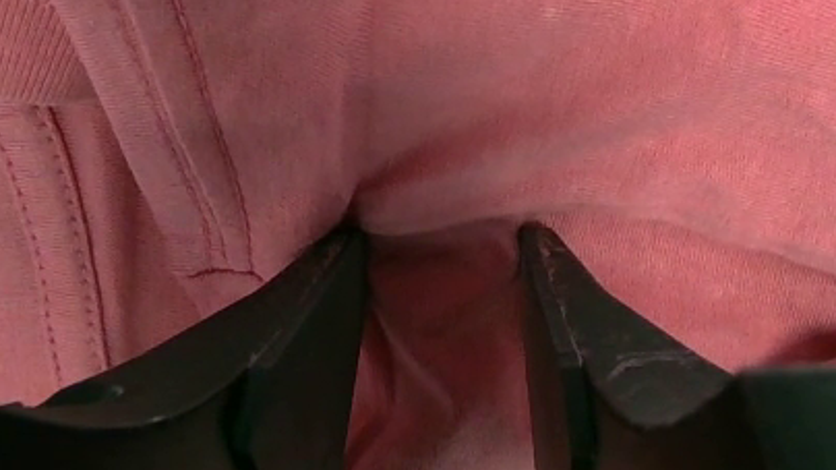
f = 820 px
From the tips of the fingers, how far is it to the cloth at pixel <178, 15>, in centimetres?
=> 6.1 centimetres
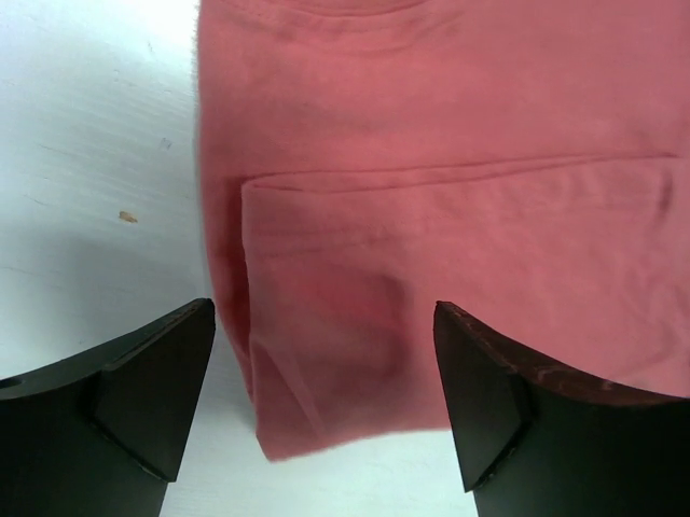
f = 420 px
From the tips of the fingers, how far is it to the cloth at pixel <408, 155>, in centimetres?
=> 6.5 centimetres
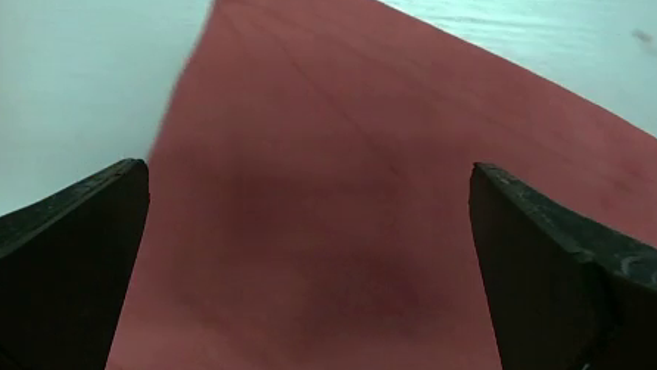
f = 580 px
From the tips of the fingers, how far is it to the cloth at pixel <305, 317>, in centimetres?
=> 10.1 centimetres
